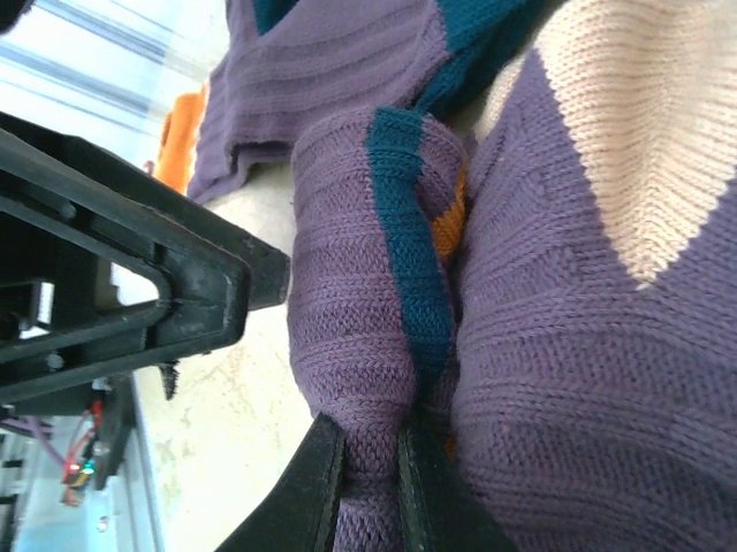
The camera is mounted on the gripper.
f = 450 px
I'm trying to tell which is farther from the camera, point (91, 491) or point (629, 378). point (91, 491)
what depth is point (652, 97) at 70 mm
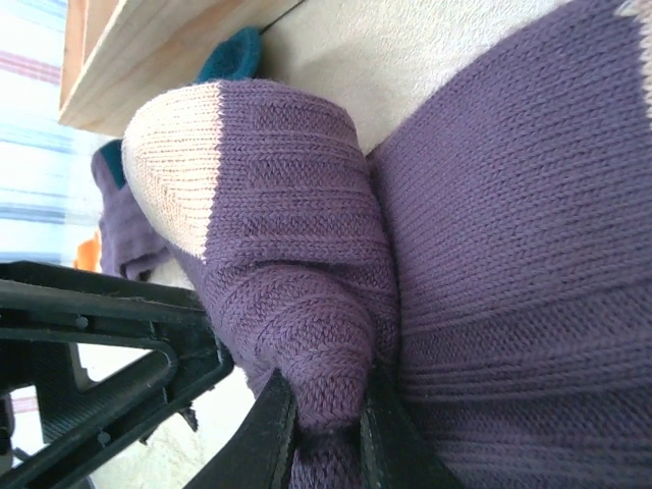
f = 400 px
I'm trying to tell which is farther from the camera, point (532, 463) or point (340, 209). point (340, 209)
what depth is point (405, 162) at 102 mm
